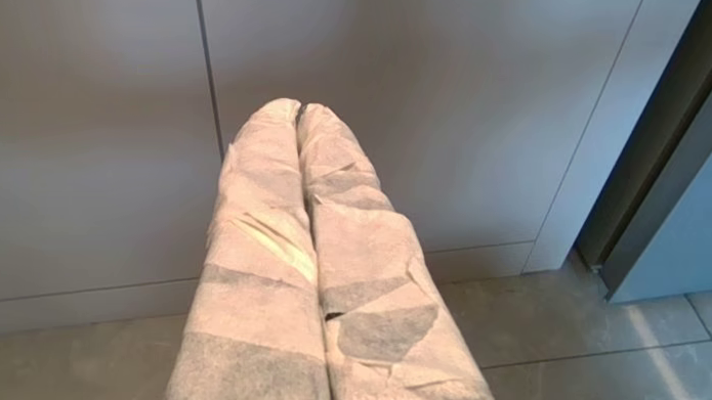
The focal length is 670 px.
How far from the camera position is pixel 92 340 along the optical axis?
103.2 cm

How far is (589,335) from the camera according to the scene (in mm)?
1156

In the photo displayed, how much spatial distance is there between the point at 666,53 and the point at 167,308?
76.6cm

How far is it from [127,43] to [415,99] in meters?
0.34

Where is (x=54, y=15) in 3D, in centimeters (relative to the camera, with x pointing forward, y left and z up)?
(58.5, 28.2, 17.3)

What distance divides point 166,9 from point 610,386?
868mm

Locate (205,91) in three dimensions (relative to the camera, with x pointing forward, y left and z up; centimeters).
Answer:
(71.0, 16.6, 11.9)

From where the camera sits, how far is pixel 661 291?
3.803 ft

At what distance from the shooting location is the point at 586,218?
1.16m

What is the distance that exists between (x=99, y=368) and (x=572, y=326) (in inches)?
29.45

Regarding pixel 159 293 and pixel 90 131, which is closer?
pixel 90 131

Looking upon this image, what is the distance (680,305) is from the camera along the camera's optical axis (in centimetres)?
120.3

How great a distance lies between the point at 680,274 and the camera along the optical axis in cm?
113.0

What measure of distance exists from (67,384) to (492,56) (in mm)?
767

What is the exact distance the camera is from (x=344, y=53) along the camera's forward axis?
721 mm

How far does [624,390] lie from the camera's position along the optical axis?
110.9cm

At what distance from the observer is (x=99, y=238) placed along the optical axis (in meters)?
0.87

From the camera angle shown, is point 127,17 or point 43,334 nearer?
point 127,17

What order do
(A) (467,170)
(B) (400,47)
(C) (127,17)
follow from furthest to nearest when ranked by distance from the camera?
1. (A) (467,170)
2. (B) (400,47)
3. (C) (127,17)

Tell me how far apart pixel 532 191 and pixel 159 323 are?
601 millimetres

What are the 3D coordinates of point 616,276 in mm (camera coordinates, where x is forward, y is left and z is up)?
(1122, -383, -113)

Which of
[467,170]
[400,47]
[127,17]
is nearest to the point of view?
[127,17]

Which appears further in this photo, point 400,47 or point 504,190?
point 504,190
